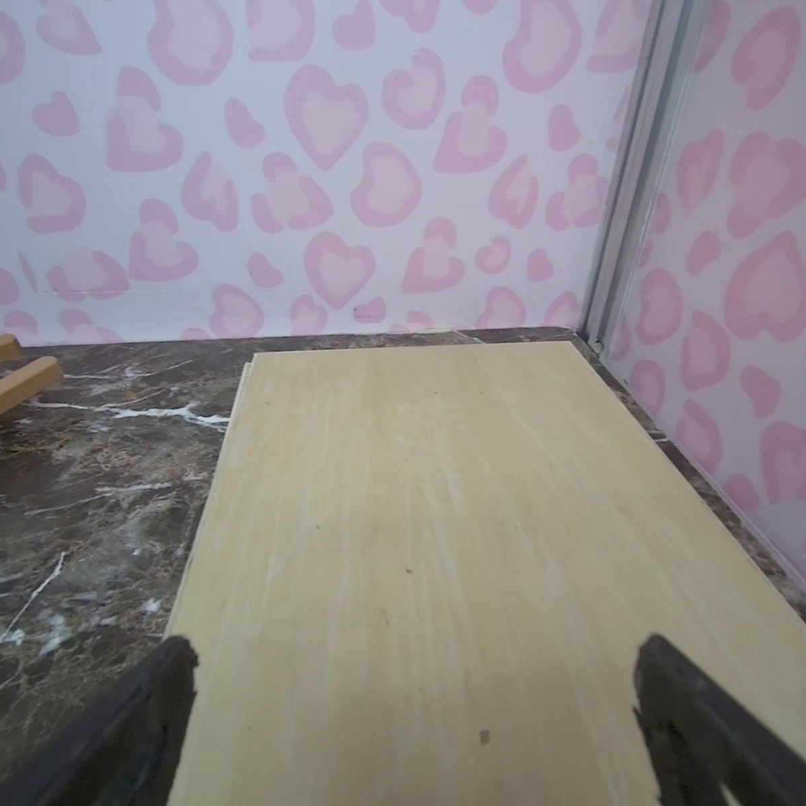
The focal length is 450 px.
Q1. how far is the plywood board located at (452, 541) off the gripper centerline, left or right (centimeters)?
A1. Right by 2.2 cm

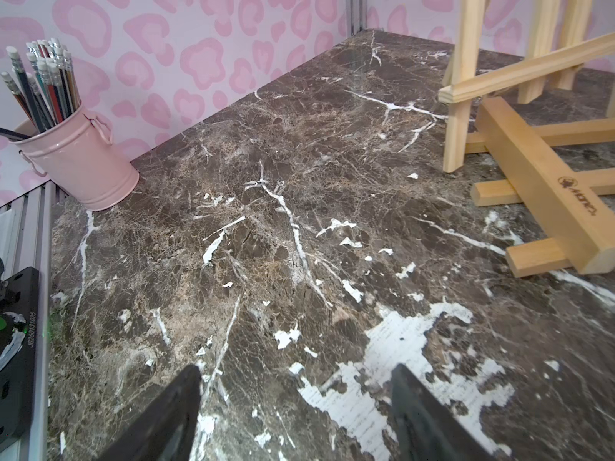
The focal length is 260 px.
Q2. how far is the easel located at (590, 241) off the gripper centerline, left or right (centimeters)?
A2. Right by 18.7 cm

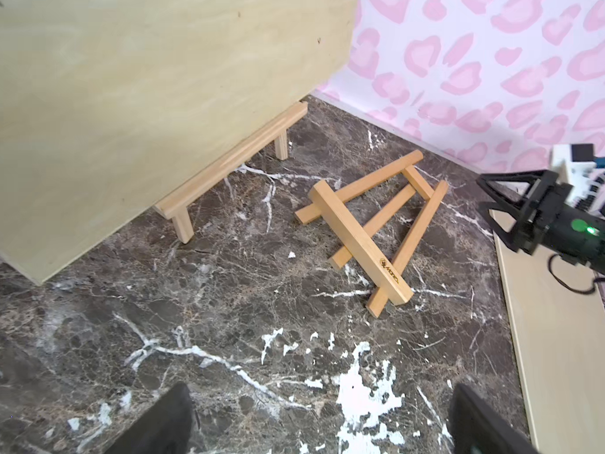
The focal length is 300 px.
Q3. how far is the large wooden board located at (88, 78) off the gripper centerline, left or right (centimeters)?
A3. Left by 14.4 cm

